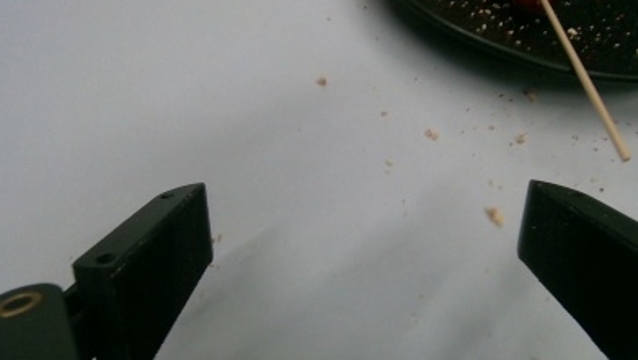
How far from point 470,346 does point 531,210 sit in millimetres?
48

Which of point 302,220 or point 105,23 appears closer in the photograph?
point 302,220

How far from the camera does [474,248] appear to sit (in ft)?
0.40

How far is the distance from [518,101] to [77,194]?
187 millimetres

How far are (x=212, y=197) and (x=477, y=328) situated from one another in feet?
0.33

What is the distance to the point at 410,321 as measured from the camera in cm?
10.9

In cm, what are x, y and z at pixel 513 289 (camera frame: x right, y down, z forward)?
(6.5, 3.6, 11.5)

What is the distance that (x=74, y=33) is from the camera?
0.18 meters

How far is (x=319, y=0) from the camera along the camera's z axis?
0.643 feet

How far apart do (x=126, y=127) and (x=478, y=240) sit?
0.14 m

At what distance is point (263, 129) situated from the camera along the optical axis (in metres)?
0.15

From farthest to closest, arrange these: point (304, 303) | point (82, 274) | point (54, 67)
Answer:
point (54, 67) → point (304, 303) → point (82, 274)

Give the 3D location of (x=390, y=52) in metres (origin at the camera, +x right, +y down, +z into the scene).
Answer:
(0.036, -0.063, 0.175)

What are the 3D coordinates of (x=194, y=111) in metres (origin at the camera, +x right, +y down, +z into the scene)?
(-0.052, -0.029, 0.151)

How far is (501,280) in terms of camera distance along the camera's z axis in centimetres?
11.7

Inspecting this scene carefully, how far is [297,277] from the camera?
4.56 inches

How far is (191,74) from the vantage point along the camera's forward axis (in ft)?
0.54

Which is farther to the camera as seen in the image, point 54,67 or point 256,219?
point 54,67

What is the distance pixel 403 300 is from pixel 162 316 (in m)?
0.07

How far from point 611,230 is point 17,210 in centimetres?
17.2

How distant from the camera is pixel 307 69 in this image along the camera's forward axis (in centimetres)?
16.7

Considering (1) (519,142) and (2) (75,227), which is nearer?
(2) (75,227)

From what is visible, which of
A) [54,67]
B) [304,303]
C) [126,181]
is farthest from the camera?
[54,67]
